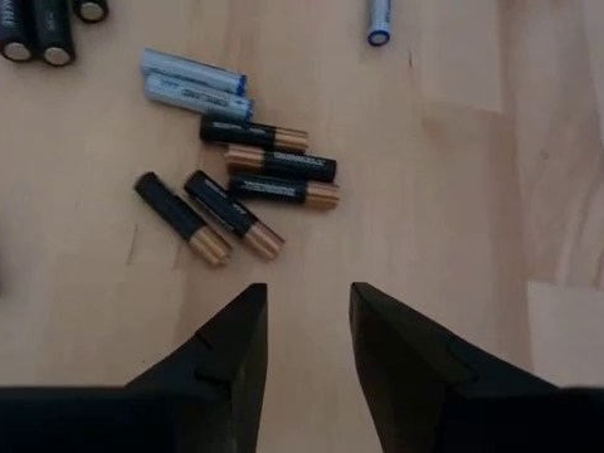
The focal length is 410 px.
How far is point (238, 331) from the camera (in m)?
0.07
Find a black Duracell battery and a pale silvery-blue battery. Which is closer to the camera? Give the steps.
Black Duracell battery: pixel (57, 54), depth ~ 15.7 cm
Pale silvery-blue battery: pixel (379, 38), depth ~ 18.5 cm
Comparison: 15.7 < 18.5
Answer: black Duracell battery
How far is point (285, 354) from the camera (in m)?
0.15
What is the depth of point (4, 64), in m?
0.16
